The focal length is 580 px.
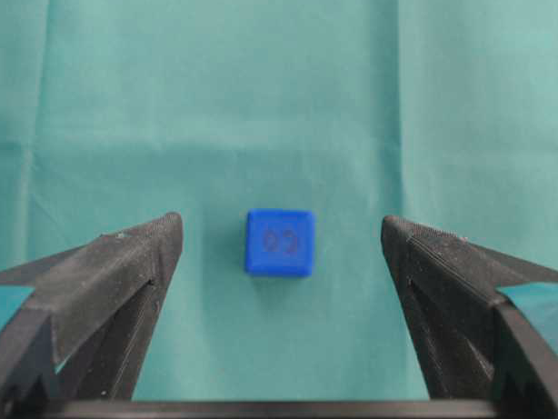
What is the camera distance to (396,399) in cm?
36.2

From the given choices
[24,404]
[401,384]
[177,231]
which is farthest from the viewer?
[401,384]

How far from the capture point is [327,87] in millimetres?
380

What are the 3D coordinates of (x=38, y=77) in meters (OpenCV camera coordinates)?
(-0.158, -0.086, 0.376)

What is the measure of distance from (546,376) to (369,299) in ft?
0.902

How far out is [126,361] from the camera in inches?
5.03

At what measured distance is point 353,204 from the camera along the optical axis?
0.369 metres

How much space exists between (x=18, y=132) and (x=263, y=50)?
0.549 ft

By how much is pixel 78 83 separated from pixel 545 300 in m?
0.344

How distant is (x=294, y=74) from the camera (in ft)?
1.248

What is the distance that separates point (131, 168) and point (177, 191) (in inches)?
1.31

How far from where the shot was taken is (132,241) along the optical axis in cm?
13.1

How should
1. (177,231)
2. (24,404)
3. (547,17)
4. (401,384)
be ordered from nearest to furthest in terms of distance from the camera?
(24,404)
(177,231)
(401,384)
(547,17)

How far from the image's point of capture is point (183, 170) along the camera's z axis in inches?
14.57

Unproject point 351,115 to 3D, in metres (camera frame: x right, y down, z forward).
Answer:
(0.047, -0.061, 0.377)

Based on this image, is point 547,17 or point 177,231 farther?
point 547,17

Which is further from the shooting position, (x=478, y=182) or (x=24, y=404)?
(x=478, y=182)

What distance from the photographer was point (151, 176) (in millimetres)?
369

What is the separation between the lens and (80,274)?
0.107 metres

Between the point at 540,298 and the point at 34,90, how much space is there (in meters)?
0.357

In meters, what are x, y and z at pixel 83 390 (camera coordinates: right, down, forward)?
(-0.042, 0.038, 0.122)

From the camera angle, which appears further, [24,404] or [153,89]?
[153,89]

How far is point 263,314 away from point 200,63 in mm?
168
